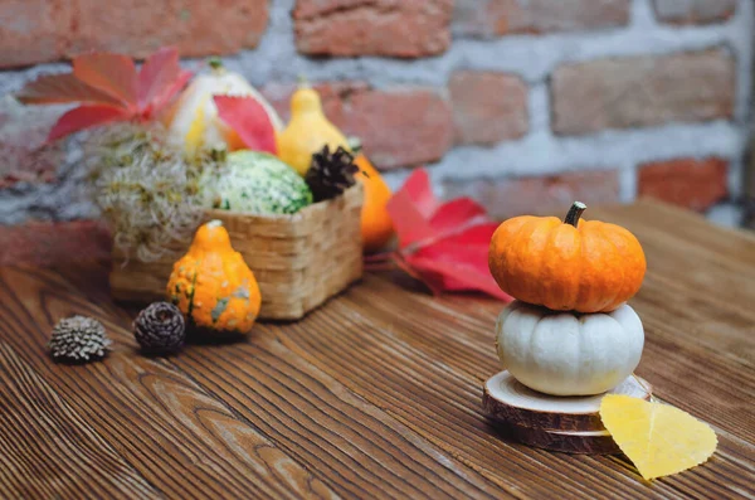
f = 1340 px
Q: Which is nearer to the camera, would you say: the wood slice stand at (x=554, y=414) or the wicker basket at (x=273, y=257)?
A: the wood slice stand
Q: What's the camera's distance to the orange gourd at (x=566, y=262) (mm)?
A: 803 mm
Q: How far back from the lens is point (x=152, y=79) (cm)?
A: 105.4 cm
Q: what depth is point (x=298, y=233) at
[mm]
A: 1001 mm
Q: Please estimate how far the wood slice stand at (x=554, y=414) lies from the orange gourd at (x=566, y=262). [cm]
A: 9.2 cm
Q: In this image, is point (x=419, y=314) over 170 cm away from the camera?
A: no
